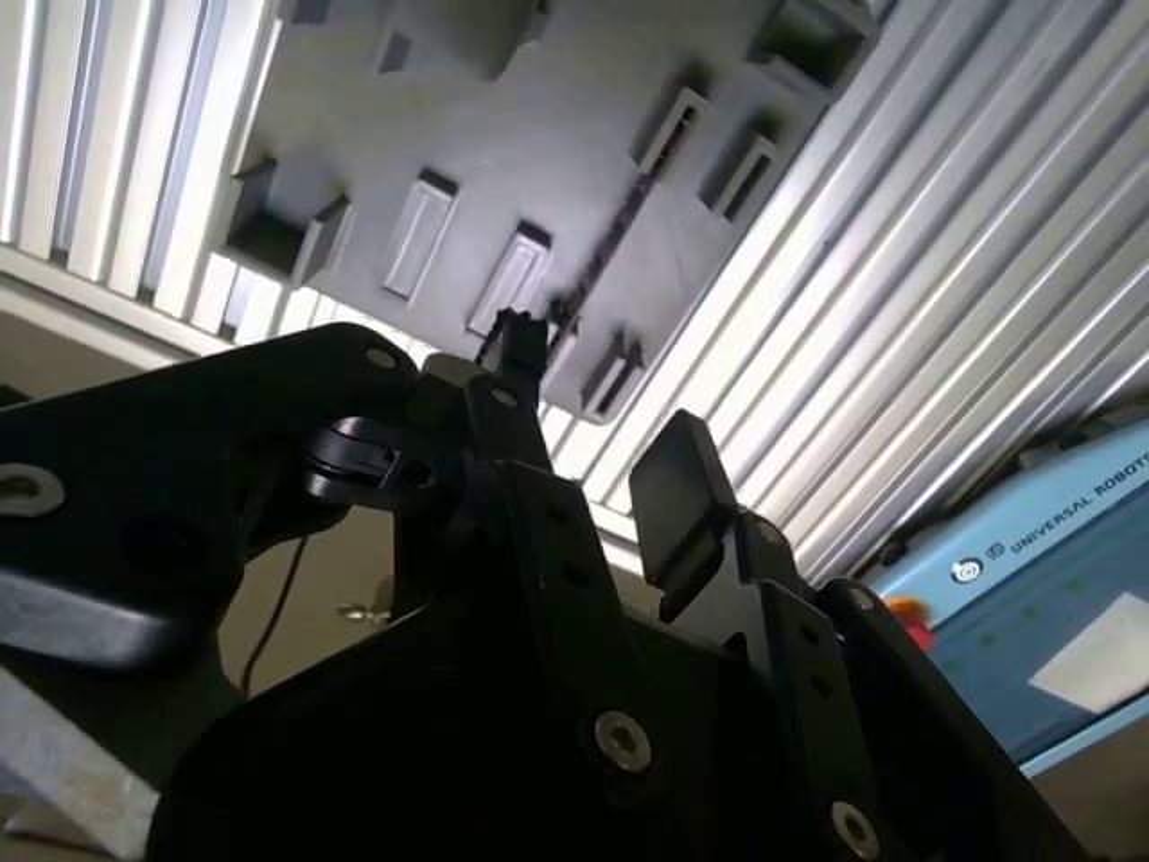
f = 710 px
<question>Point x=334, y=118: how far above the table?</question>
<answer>Its height is 0 millimeters.</answer>
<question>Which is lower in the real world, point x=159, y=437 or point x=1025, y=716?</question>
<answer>Point x=1025, y=716 is lower.</answer>
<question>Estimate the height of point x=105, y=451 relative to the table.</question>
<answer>Its height is 262 millimeters.</answer>
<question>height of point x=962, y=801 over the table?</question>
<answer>Its height is 275 millimeters.</answer>
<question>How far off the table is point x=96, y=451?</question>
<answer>It's 262 millimeters up.</answer>
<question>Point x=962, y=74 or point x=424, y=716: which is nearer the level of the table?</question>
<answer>Point x=962, y=74 is lower.</answer>
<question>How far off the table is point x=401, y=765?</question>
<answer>Its height is 284 millimeters.</answer>
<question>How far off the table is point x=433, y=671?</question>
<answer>Its height is 273 millimeters.</answer>
